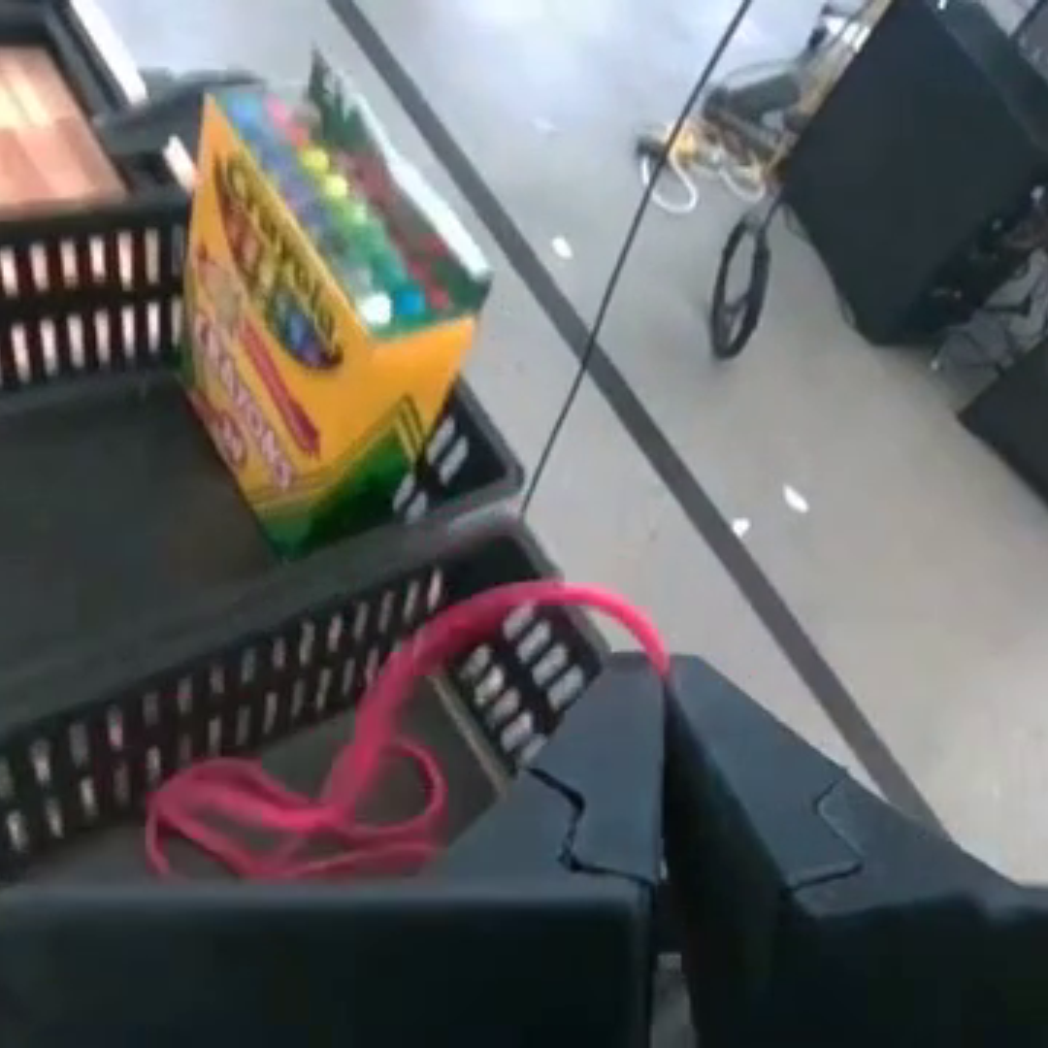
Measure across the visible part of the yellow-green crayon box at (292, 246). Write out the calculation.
Physical size ≈ 9.2 cm
Edges: (212, 96), (412, 468)
Size in the image = sqrt((412 - 212)^2 + (468 - 96)^2) = 422 px
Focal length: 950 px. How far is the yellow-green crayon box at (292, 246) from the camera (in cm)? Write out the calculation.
Distance from the camera = focal length * physical size / size in the image = 950 * 9.2 / 422 = 20.7 cm
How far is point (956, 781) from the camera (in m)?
1.656
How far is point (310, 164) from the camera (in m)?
0.200
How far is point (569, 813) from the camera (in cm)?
6.7
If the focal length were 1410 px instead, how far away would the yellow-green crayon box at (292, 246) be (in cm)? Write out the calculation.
Distance from the camera = focal length * physical size / size in the image = 1410 * 9.2 / 422 = 30.7 cm
